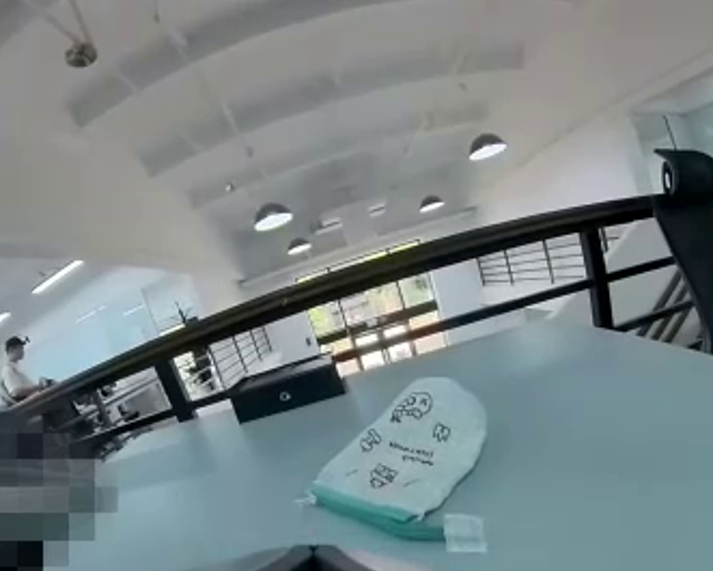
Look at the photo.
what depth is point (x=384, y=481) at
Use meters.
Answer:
0.28
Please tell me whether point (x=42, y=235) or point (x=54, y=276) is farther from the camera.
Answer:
point (x=54, y=276)
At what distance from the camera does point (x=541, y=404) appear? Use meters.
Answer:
0.39
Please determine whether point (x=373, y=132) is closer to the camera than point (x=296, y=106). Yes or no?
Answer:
No.
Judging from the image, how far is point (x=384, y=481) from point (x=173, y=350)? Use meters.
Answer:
0.81
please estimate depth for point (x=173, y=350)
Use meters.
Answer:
0.86
